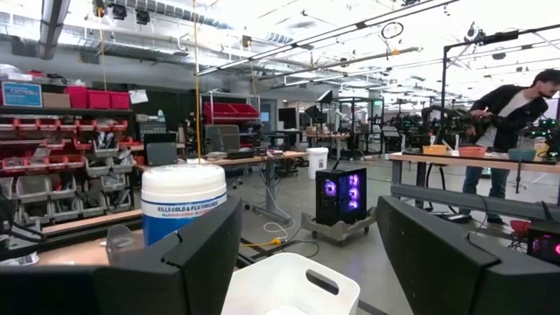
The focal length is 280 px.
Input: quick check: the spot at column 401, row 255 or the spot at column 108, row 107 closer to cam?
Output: The spot at column 401, row 255 is closest.
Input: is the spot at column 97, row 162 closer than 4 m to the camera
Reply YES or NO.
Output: YES
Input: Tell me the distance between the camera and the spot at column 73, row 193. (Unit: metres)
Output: It's about 2.03 m away.
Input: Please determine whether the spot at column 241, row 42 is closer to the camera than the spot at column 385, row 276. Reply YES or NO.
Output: NO
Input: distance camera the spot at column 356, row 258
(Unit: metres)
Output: Maybe 2.08 m.
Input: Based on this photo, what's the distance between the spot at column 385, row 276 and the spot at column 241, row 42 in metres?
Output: That's roughly 4.30 m.
